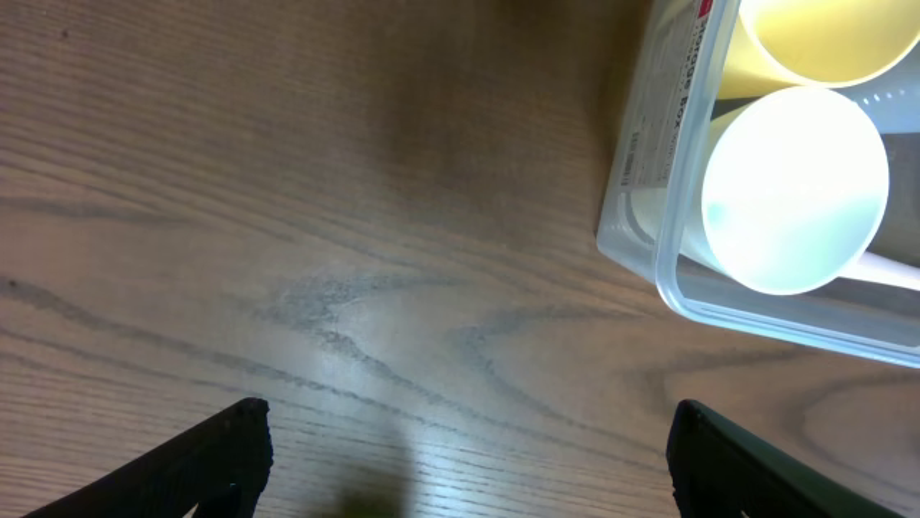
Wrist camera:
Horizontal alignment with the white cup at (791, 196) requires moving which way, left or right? right
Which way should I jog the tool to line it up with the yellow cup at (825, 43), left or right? right
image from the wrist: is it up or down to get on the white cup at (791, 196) up
